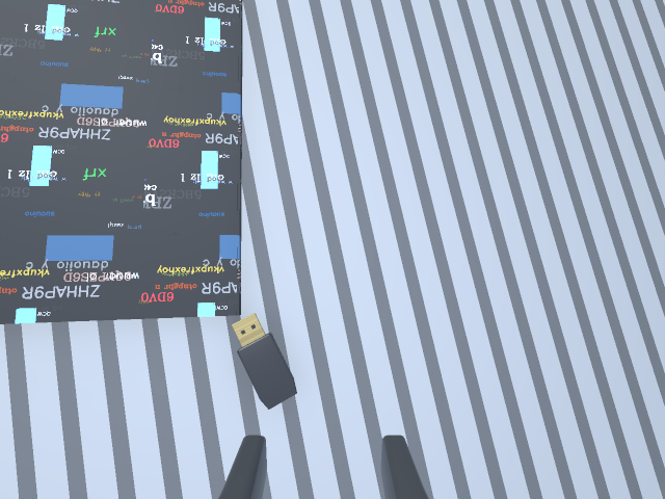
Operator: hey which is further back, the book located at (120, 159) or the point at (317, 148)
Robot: Looks like the point at (317, 148).
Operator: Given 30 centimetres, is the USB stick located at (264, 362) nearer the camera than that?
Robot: yes
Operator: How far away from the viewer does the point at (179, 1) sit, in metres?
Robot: Estimated at 0.189 metres.
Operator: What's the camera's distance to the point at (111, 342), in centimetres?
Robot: It's roughly 16.6 centimetres from the lens.
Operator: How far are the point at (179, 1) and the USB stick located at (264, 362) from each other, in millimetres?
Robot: About 193 millimetres, straight-line.
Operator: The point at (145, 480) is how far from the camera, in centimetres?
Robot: It's roughly 15.9 centimetres from the lens.
